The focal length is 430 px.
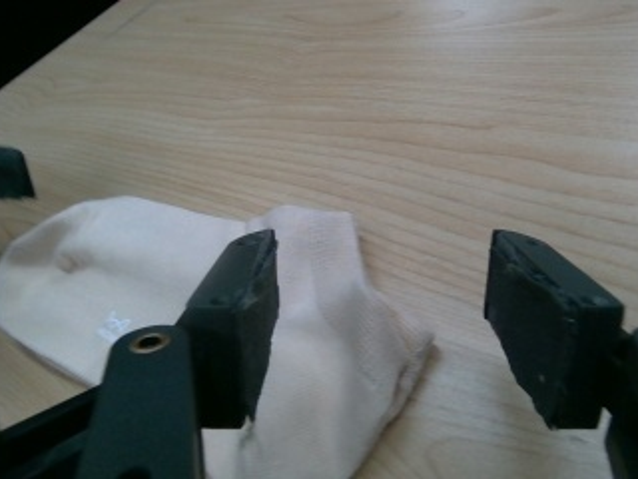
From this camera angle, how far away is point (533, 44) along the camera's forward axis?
0.206m

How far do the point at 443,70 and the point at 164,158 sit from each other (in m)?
0.163

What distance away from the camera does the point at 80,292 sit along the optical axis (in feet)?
0.622

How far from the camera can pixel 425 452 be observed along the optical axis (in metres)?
0.115

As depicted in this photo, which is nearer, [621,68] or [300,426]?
[300,426]

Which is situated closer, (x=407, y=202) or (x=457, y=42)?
(x=407, y=202)

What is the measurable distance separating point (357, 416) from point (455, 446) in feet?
0.090

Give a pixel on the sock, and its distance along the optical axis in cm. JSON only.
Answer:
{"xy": [174, 264], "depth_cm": 17.9}

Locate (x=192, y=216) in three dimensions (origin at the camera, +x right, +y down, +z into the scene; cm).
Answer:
(-5.5, -1.0, 19.5)

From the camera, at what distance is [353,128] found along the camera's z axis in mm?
213

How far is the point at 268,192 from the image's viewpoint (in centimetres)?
20.5

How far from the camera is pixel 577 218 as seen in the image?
141 millimetres

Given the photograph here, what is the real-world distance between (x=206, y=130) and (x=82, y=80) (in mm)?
196

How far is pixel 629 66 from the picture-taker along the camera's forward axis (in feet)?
0.575

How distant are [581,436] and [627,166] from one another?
9.7 centimetres

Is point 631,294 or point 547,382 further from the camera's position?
point 631,294

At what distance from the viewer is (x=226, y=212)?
0.207 metres

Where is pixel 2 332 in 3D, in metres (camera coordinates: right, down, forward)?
(-0.146, 0.043, 0.210)
